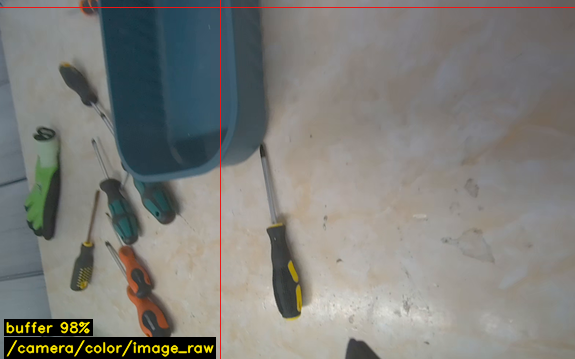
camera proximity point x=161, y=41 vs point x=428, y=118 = point x=428, y=118
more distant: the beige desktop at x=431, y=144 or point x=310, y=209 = point x=310, y=209
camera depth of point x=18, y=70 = 20.3 inches
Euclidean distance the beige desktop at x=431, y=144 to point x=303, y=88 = 4.3 inches
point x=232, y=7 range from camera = 7.2 inches
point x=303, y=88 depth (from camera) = 9.0 inches
